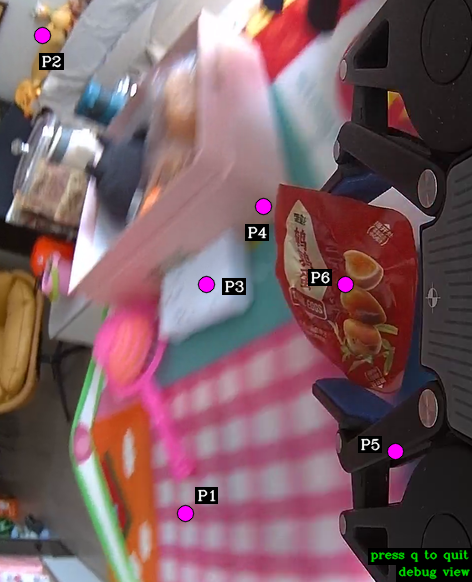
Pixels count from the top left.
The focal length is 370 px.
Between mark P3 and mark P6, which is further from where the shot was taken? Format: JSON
{"answer": "mark P3"}
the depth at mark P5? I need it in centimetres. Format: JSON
{"answer_cm": 7}
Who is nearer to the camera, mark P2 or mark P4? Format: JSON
{"answer": "mark P4"}
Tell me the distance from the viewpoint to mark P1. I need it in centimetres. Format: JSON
{"answer_cm": 22}
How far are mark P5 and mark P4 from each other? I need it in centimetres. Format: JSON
{"answer_cm": 17}
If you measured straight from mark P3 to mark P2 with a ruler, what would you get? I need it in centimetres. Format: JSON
{"answer_cm": 252}
